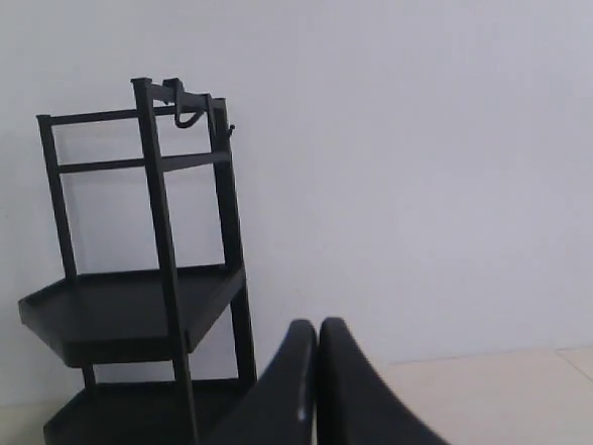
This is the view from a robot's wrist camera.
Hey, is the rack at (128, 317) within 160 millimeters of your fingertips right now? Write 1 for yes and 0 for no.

0

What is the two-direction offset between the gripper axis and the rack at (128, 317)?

179 millimeters left; 180 millimeters down

